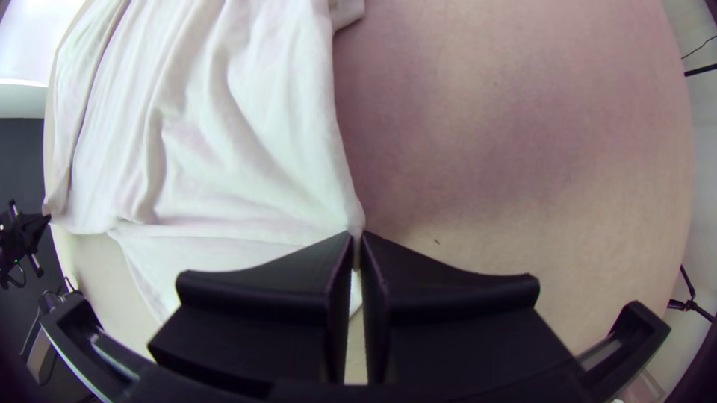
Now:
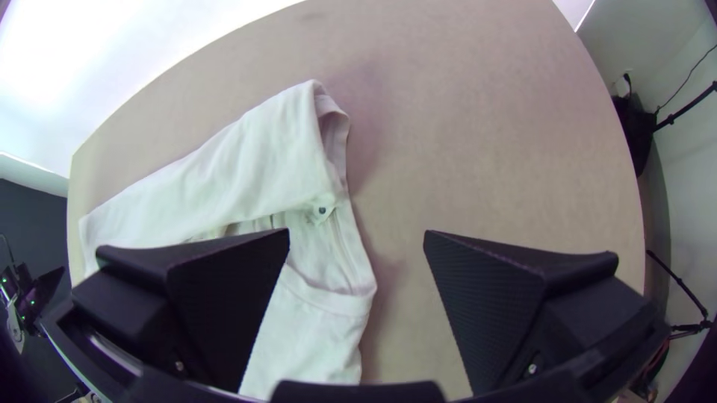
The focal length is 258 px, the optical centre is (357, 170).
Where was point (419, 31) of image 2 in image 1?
out of view
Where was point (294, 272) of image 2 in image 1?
out of view
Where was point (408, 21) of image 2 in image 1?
out of view
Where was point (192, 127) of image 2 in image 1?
out of view
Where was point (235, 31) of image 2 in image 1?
out of view
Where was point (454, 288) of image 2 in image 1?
on the gripper
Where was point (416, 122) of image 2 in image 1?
out of view
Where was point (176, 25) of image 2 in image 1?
out of view
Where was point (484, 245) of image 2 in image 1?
on the gripper
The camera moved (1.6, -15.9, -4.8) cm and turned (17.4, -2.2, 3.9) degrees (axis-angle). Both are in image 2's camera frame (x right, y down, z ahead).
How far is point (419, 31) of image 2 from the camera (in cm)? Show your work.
Same point in image 1: out of view, so can't triangulate
Depth ≈ 22.4 cm
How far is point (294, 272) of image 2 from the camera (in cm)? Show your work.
Same point in image 1: out of view, so can't triangulate
Depth ≈ 19.7 cm
